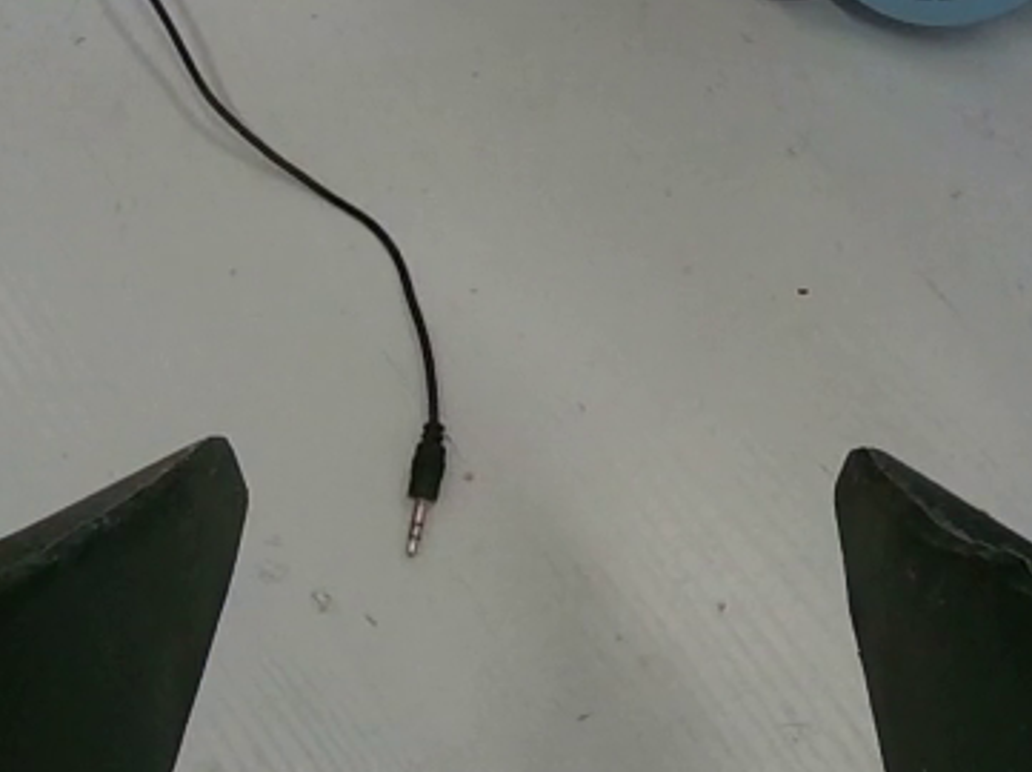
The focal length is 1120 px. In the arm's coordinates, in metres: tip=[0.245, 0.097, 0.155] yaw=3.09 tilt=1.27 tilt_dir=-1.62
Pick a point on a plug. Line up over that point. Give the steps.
Plug: at (421, 501)
Where the gripper would land: (555, 627)
Offset right in the picture ≈ -0.035 m
Offset up in the picture ≈ 0.031 m
Picture right, in the arm's axes = (cos(yaw), sin(yaw)) = (cos(3.09), sin(3.09)) = (-0.999, 0.052)
Picture up, in the arm's axes = (-sin(yaw), cos(yaw)) = (-0.052, -0.999)
Move = offset right × picture right + offset up × picture up = -0.035 × (-0.999, 0.052) + 0.031 × (-0.052, -0.999) = (0.033, -0.033) m
Target = tip + move = (0.245, 0.097) + (0.033, -0.033) = (0.278, 0.064) m
Length of the move = √(0.033² + (-0.033)²) = 0.047 m
Lined up already (within 0.02 m)? 0.047 ≥ 0.02, so no
